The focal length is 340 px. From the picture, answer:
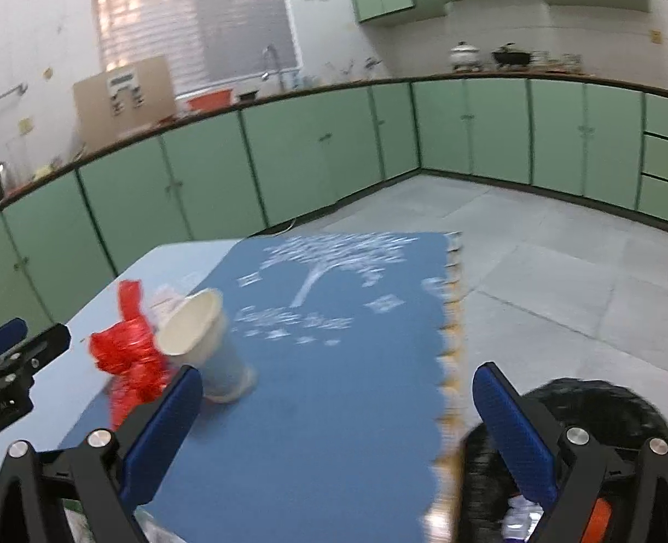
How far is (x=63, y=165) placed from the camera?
1.143 meters

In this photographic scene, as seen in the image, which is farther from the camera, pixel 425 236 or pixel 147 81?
pixel 147 81

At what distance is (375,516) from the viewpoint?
0.160 meters

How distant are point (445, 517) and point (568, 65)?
225.0 centimetres

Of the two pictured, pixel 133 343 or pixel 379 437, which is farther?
pixel 133 343

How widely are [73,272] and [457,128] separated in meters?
2.516

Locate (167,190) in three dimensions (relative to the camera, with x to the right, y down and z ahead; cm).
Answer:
(-82.0, -39.6, 148.3)

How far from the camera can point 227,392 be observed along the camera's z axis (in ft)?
0.812

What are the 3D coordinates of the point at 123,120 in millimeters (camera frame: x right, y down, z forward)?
(-1111, -795, 1391)

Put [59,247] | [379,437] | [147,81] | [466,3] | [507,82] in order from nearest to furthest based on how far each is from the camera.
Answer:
[379,437]
[59,247]
[147,81]
[507,82]
[466,3]

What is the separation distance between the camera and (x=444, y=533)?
0.479ft

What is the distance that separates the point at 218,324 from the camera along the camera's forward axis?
0.233m

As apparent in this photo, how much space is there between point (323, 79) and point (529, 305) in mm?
2257

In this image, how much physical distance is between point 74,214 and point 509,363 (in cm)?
182.6

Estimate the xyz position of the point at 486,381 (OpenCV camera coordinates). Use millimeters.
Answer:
(48, 35, 96)

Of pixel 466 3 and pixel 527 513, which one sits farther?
pixel 466 3

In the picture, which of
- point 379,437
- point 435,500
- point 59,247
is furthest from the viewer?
point 59,247

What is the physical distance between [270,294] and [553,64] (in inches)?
86.59

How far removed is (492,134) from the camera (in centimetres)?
192.7

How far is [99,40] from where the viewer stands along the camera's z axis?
131.5 cm

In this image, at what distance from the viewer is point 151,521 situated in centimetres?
16.1

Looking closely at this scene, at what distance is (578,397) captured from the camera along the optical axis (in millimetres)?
385

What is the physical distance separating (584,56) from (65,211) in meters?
3.220
